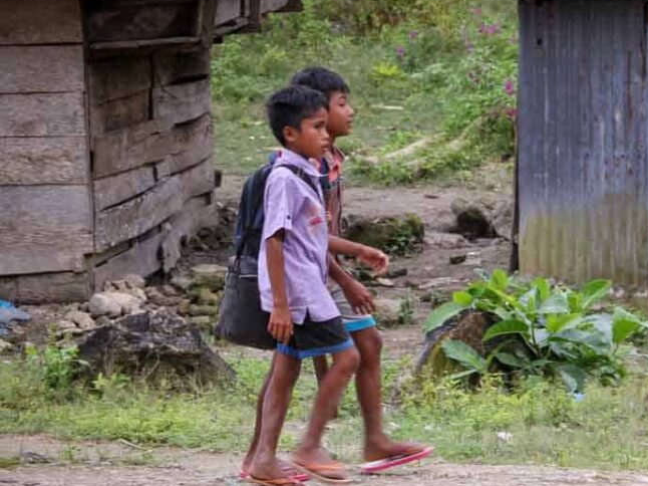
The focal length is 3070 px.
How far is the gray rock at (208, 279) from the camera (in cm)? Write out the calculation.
Edge pixels: (190, 272), (225, 272)
Real span ≈ 26.9 cm
Span in the image = 225 - 190 = 35 px
Depth = focal length * real span / span in the image = 3070 * 26.9 / 35 = 2359.5 cm
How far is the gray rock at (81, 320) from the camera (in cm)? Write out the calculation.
Edge pixels: (71, 310), (92, 329)
Real span ≈ 17.9 cm
Span in the image = sqrt((92 - 71)^2 + (329 - 310)^2) = 28 px
Depth = focal length * real span / span in the image = 3070 * 17.9 / 28 = 1962.6 cm
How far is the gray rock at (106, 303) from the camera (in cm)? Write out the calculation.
Edge pixels: (85, 305), (122, 305)
Real span ≈ 24.1 cm
Span in the image = 122 - 85 = 37 px
Depth = focal length * real span / span in the image = 3070 * 24.1 / 37 = 1999.6 cm
